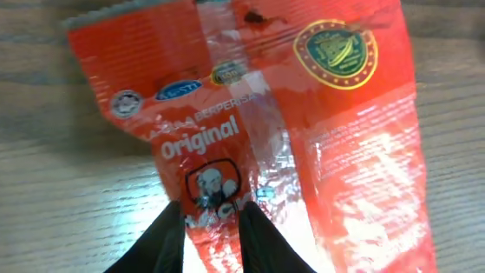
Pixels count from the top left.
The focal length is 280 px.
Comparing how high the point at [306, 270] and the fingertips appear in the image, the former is lower.
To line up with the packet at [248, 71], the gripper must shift right.
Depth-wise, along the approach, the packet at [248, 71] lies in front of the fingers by 18 millimeters.
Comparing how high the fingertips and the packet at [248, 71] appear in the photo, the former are lower.
